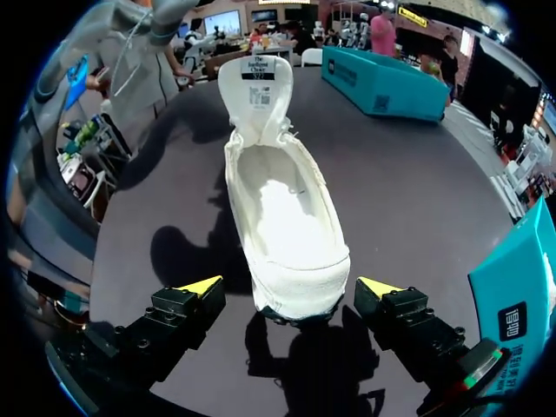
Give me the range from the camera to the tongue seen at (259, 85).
14.3 centimeters.
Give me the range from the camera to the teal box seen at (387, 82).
29.9 centimeters.
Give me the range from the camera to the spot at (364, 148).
30.5 centimeters.
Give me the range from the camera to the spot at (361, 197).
24.4 centimeters.
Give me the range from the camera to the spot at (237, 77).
13.5 centimeters.
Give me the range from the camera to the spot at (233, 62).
12.3 centimeters.
